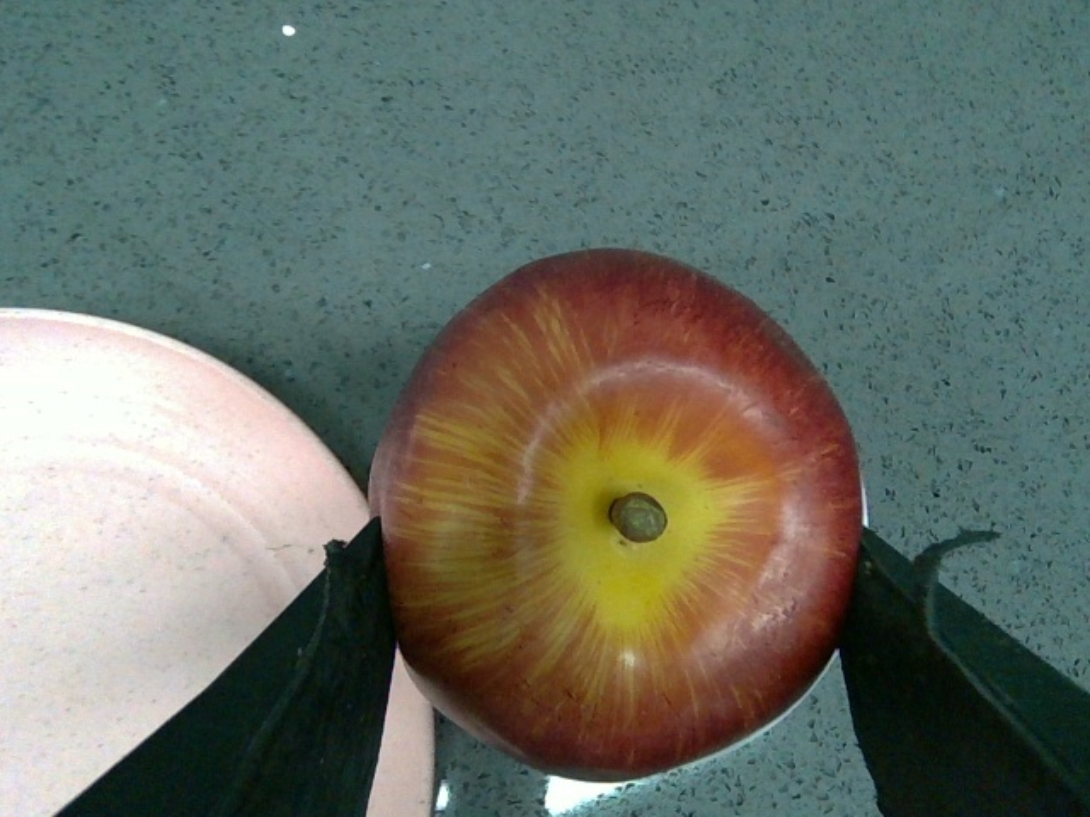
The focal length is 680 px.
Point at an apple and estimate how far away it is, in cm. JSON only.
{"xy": [619, 502], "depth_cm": 8.5}
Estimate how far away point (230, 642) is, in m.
0.178
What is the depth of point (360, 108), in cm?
23.9
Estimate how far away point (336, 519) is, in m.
0.173
